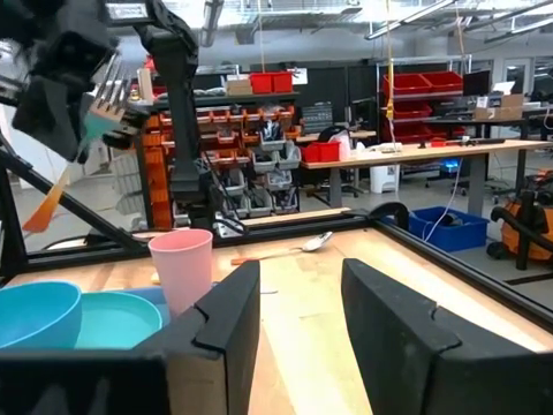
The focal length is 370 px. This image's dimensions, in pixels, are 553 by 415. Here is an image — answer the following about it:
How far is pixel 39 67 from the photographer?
328 mm

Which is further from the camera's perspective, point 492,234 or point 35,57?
point 492,234

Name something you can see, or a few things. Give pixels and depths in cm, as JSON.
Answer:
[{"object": "pink cup", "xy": [181, 271], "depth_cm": 45.3}]

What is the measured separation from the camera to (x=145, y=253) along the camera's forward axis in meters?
0.725

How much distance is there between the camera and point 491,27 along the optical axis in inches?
199.39

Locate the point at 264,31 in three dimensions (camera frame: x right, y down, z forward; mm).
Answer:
(-164, -2297, 4874)

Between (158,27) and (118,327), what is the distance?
469 mm

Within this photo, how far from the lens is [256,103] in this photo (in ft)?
7.360

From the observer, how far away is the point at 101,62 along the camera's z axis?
14.31 inches

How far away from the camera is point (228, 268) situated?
0.648 m

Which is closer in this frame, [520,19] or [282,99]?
[282,99]

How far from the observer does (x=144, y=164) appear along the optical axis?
2.522 m

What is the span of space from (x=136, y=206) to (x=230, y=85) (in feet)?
3.784

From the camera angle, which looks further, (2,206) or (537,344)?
(2,206)

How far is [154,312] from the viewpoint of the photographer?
44.1 cm

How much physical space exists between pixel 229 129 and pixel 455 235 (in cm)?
173.1

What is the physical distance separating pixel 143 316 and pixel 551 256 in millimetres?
2608

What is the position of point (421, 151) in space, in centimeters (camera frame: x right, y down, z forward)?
(100.2, -38.8, 263.2)
